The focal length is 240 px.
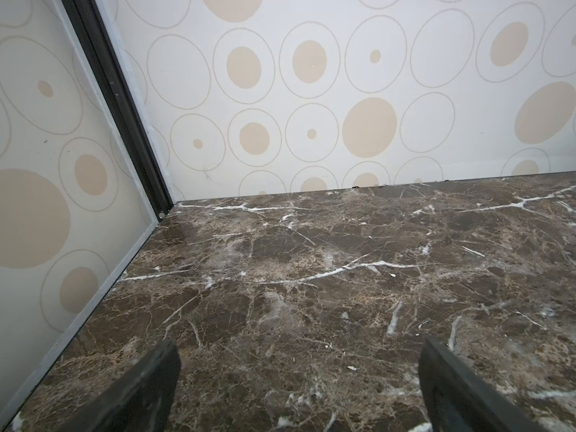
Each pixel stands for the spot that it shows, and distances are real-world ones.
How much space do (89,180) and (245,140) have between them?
25.2 cm

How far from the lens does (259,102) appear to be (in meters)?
0.44

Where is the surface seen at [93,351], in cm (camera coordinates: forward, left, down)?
(25.1, 19.5, 12.8)

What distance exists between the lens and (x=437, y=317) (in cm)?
24.1

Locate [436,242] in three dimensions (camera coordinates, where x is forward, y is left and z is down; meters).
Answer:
(0.328, -0.206, 0.035)

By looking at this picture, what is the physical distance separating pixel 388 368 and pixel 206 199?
40.9 cm

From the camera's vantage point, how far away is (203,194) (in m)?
0.53

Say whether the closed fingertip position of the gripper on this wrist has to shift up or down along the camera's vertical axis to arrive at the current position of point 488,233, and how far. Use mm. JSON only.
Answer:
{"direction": "up", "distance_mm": 28}

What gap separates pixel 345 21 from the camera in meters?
0.38

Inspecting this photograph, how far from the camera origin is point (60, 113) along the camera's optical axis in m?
0.34

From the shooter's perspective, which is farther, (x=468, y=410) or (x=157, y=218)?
(x=157, y=218)

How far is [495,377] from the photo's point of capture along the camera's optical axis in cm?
19.4

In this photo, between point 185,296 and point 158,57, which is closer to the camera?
point 185,296

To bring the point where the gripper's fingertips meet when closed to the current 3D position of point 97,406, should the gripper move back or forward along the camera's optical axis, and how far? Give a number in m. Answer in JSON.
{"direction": "back", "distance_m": 0.028}

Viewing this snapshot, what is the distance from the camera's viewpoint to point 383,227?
365mm

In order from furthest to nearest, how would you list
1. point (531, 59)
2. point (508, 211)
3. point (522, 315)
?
point (531, 59), point (508, 211), point (522, 315)

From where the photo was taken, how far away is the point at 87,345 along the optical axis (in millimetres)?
257

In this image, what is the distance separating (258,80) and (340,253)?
0.31 m

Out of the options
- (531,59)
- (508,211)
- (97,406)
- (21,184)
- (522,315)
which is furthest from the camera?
(531,59)

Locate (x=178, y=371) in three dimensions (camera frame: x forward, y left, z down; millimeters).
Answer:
(98, 43, 58)

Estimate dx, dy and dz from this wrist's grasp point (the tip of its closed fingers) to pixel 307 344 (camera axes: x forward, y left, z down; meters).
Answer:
(0.139, -0.016, 0.065)

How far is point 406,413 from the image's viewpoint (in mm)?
182

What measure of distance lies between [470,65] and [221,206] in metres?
0.50

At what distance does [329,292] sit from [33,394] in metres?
0.29

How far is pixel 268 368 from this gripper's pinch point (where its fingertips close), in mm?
149

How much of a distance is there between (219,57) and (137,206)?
29.4 centimetres

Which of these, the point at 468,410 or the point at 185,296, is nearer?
the point at 468,410
